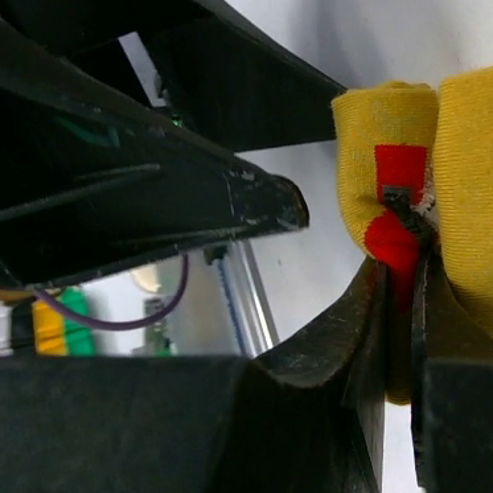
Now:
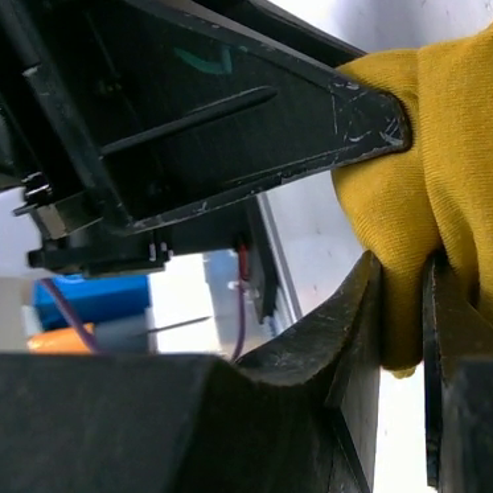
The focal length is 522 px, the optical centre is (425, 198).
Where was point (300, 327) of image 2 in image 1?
on the gripper
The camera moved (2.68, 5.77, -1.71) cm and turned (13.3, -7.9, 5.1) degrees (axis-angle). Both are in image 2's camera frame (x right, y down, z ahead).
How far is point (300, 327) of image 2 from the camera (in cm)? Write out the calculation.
In image 1: it moves with the camera, so can't triangulate
Estimated depth ≈ 9.0 cm
